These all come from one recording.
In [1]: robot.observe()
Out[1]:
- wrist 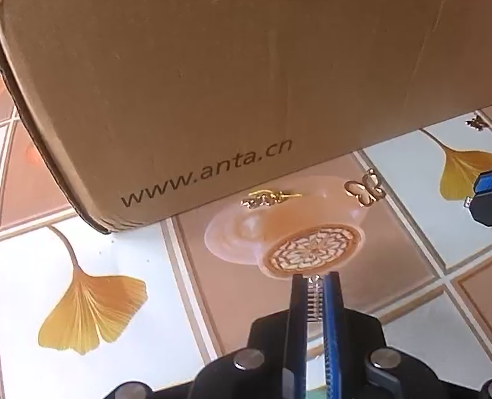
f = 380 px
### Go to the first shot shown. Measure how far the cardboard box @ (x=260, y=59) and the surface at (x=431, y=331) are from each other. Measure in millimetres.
About 122 mm.

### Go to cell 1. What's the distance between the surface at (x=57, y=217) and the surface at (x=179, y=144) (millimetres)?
They're about 85 mm apart.

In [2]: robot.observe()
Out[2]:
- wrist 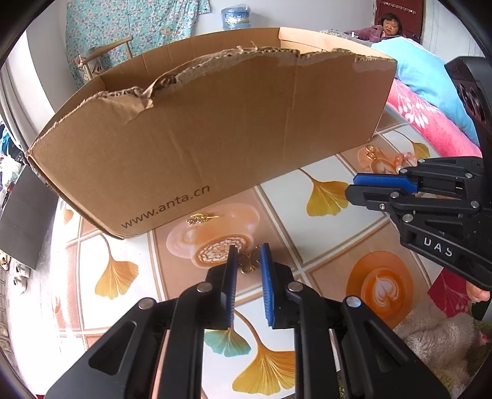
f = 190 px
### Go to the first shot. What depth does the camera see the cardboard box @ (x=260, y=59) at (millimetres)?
That's 124 mm.

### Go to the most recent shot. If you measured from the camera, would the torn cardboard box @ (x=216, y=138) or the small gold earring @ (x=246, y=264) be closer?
The torn cardboard box is in front.

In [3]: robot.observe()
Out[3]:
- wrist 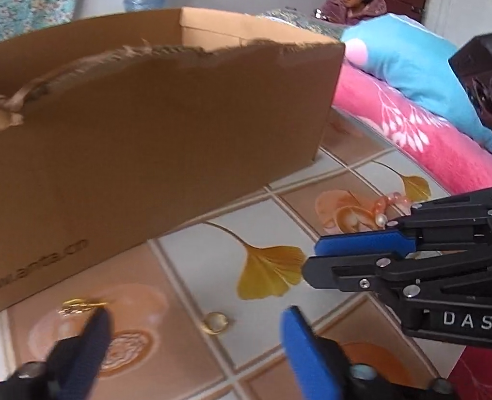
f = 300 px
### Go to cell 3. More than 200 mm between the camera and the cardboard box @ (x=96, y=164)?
No.

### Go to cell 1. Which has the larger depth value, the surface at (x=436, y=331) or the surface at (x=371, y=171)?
Farther: the surface at (x=371, y=171)

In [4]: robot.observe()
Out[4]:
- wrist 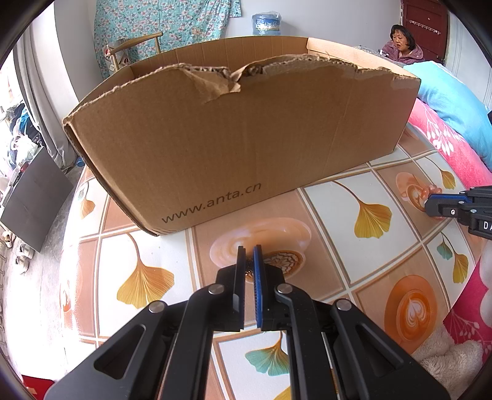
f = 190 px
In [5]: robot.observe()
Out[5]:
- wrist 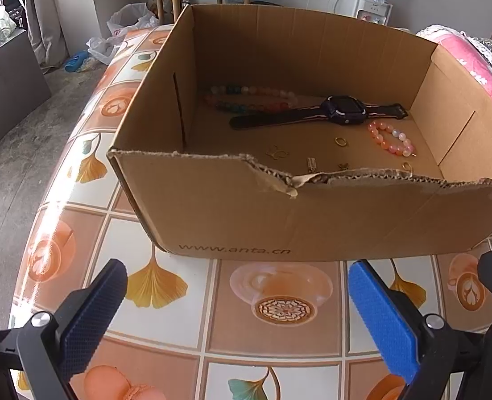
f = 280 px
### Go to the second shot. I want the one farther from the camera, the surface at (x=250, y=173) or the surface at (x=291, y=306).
The farther one is the surface at (x=250, y=173).

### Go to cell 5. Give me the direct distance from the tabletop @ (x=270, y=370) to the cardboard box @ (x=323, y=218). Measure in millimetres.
It's about 108 mm.

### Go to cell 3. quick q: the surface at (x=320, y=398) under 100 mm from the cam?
Yes.

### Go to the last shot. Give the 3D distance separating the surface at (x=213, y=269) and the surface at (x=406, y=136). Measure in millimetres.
Close to 273 mm.

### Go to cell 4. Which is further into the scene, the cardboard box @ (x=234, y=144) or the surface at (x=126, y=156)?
That's the cardboard box @ (x=234, y=144).

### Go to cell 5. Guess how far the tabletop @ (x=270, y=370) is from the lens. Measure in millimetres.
The camera is 159 mm from the tabletop @ (x=270, y=370).

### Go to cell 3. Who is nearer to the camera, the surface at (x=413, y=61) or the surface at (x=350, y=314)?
The surface at (x=350, y=314) is closer to the camera.

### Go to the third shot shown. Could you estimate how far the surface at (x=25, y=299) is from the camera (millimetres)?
123 mm or so.

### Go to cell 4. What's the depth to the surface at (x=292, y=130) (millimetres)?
107 mm from the camera.

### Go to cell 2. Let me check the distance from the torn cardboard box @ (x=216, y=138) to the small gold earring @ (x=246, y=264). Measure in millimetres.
Roughly 87 mm in a straight line.

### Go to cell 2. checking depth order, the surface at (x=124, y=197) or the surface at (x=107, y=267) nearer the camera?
It's the surface at (x=124, y=197).

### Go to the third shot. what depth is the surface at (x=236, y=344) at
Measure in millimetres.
Maybe 132 mm.

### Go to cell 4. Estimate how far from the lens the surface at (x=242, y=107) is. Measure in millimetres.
It's 83 mm away.

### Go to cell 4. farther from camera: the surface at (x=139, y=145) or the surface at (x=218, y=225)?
My answer is the surface at (x=218, y=225).

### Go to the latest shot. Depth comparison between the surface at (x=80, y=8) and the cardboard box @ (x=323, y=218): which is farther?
The surface at (x=80, y=8), by depth.

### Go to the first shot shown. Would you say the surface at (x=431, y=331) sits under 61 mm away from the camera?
No.

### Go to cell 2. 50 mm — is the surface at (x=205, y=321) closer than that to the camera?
No.

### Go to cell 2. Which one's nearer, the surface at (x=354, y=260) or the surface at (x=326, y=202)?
The nearer one is the surface at (x=354, y=260).

